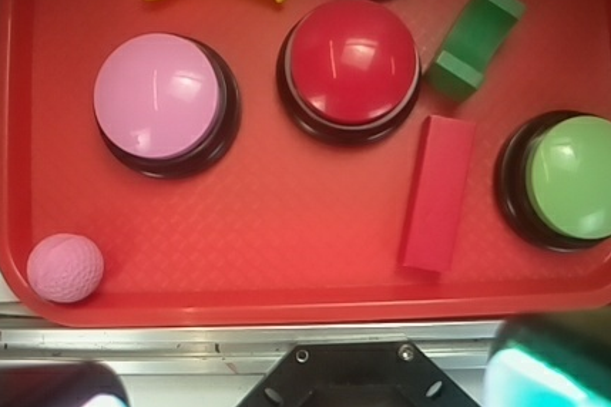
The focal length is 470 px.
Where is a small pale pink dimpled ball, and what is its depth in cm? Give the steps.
Position in the image: (66, 268)
Opposite edges: (59, 302), (71, 234)
Span in pixels = sqrt((71 - 59)**2 + (302 - 234)**2) = 69 px
Physical span ~ 3.7 cm
Distance = focal length * physical span / span in pixels = 470 * 3.7 / 69 = 25.2 cm
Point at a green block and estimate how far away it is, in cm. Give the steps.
Position in the image: (474, 43)
Opposite edges: (452, 29), (494, 54)
Span in pixels = sqrt((494 - 452)**2 + (54 - 29)**2) = 49 px
Physical span ~ 3.2 cm
Distance = focal length * physical span / span in pixels = 470 * 3.2 / 49 = 30.7 cm
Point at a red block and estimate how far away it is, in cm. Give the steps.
Position in the image: (437, 191)
Opposite edges: (423, 269), (453, 118)
Span in pixels = sqrt((453 - 423)**2 + (269 - 118)**2) = 154 px
Physical span ~ 9.6 cm
Distance = focal length * physical span / span in pixels = 470 * 9.6 / 154 = 29.3 cm
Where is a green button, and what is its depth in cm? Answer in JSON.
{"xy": [580, 178], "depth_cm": 27.2}
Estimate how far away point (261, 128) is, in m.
0.302
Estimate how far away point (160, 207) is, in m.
0.300
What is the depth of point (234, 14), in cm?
30.5
